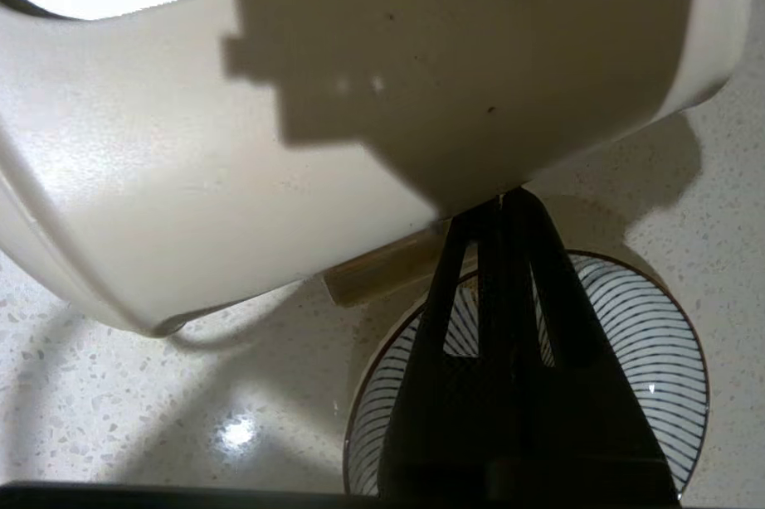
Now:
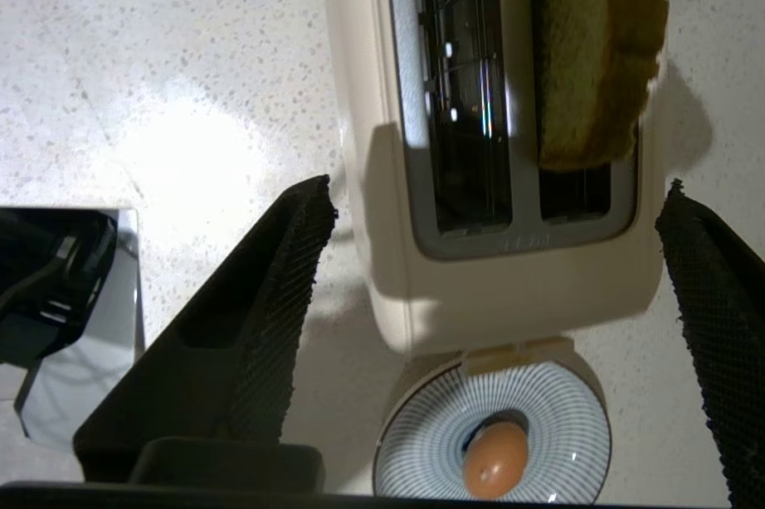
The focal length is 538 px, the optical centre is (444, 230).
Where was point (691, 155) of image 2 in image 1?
out of view
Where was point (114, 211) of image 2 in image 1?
out of view
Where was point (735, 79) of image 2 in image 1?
out of view
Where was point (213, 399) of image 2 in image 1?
on the gripper
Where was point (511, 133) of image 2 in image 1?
out of view
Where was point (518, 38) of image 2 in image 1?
out of view
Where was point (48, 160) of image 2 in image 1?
out of view
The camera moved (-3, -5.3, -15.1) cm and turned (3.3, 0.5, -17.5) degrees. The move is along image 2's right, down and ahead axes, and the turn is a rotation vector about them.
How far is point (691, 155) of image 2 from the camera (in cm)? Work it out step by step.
Same point in image 1: out of view, so can't triangulate
Depth: about 41.5 cm
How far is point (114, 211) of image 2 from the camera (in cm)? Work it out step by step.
Same point in image 1: out of view, so can't triangulate
Depth: about 32.6 cm
